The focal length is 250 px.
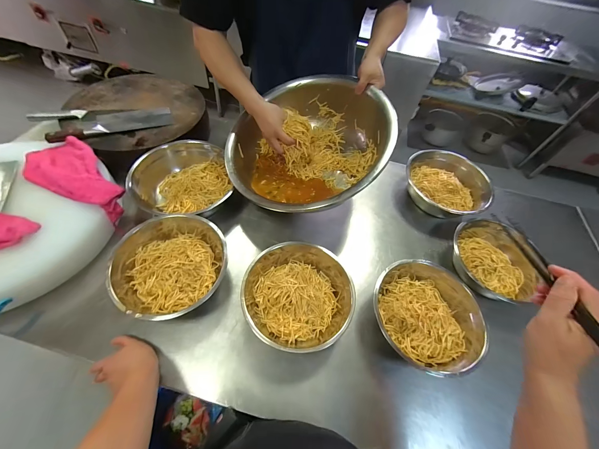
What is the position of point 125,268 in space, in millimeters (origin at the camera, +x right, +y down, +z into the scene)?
(-374, 96, 547)

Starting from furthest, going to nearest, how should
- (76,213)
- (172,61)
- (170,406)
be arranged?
(172,61), (170,406), (76,213)

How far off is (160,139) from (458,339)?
2.973 ft

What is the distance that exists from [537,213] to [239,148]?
97.2 cm

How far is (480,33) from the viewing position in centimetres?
162.4

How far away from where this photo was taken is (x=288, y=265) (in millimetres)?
604

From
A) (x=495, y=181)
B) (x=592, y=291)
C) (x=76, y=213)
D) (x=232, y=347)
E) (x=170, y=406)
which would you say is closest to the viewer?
(x=592, y=291)

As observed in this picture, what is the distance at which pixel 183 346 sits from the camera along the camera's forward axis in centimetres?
50.6

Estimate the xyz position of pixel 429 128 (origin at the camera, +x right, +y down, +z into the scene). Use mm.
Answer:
(1074, -794, 2097)

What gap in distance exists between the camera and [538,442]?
10.75 inches

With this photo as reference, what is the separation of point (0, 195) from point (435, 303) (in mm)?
1039

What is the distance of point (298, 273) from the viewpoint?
0.58m

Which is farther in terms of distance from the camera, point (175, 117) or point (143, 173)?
point (175, 117)

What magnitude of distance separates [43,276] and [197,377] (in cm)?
40.0

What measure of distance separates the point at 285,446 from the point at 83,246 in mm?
615

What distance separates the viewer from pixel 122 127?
732mm

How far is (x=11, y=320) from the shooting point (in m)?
0.51

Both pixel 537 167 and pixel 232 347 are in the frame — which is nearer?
pixel 232 347

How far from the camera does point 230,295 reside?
57.9cm

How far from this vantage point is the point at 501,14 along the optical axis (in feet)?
5.48

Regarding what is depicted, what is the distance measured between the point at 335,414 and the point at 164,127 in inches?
33.38

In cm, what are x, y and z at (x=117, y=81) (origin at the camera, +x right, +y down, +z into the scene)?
(-63.6, -50.0, 88.9)
